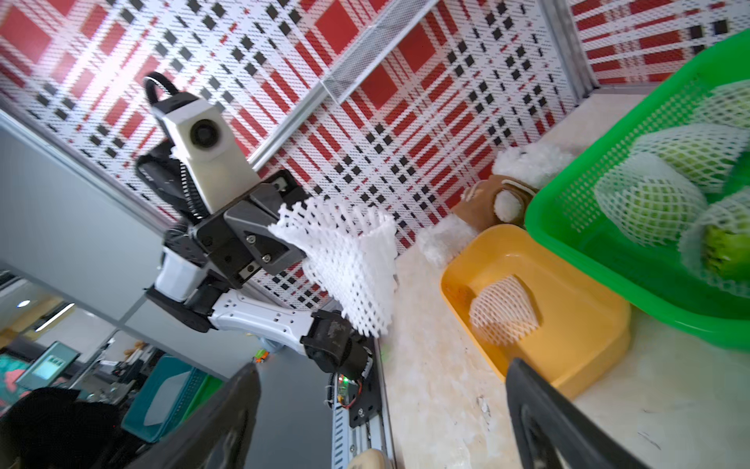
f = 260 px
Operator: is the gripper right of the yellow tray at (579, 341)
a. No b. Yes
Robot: a. No
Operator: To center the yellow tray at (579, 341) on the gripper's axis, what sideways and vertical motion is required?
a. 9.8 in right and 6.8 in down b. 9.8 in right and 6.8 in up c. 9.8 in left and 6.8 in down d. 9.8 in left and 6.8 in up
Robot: a. 9.8 in right and 6.8 in down
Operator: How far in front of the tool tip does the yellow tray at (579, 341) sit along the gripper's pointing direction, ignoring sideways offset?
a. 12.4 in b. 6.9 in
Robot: b. 6.9 in
